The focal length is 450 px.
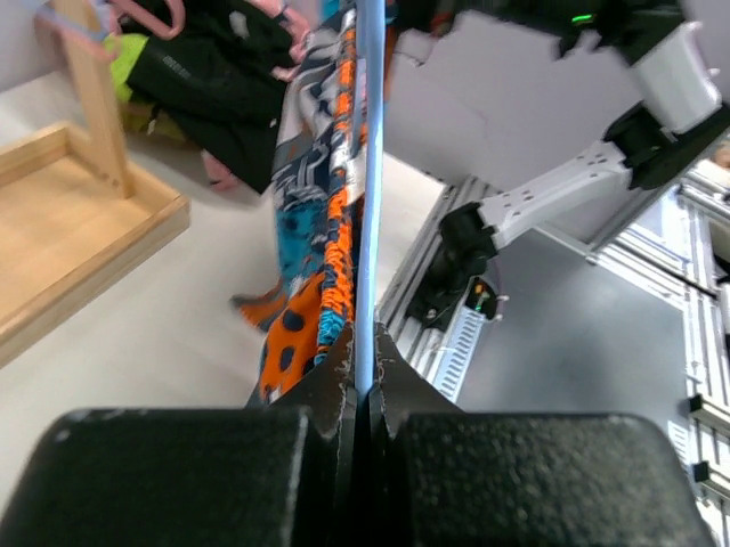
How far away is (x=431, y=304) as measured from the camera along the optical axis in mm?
689

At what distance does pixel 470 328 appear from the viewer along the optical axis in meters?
0.70

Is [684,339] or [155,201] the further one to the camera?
[684,339]

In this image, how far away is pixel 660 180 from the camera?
1.850ft

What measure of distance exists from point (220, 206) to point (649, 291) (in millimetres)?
829

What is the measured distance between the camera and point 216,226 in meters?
0.68

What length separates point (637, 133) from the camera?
55.0 cm

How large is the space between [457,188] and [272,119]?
0.42 metres

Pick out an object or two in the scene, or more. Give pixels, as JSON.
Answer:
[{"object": "shorts", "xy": [308, 228]}]

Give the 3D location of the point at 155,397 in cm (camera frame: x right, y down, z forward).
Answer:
(-24.7, 13.9, 51.2)

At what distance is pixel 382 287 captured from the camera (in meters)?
0.70

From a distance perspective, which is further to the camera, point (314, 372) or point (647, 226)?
point (647, 226)

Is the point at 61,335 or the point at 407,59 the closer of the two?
the point at 61,335

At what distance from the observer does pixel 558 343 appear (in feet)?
2.41

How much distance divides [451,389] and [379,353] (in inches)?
21.53

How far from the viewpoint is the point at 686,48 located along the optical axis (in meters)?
0.41

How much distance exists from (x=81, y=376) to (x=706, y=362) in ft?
3.24

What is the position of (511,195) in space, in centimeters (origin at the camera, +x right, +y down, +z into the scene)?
(19.9, -11.4, 62.0)
